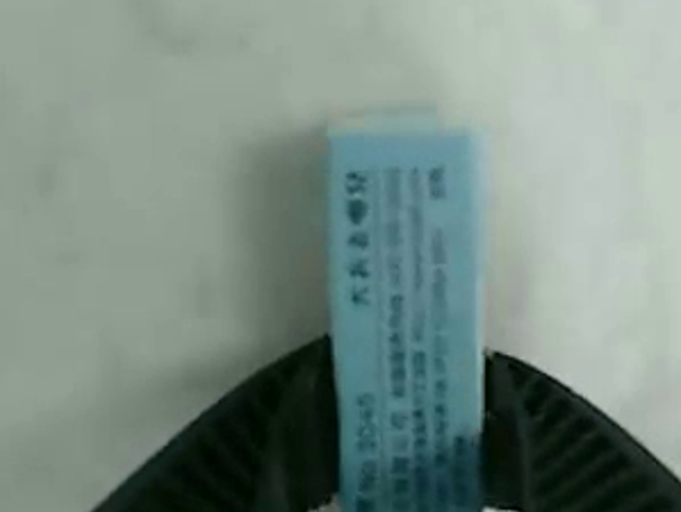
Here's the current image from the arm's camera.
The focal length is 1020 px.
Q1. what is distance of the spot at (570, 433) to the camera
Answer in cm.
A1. 11.2 centimetres or so.

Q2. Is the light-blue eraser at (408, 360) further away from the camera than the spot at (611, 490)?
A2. yes

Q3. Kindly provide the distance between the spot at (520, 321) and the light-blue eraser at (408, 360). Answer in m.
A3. About 0.021 metres, straight-line.

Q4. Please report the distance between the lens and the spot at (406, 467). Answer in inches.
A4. 4.9 inches from the camera.

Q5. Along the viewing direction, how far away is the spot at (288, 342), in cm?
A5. 13.9 centimetres from the camera.

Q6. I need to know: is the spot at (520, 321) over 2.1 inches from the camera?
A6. yes

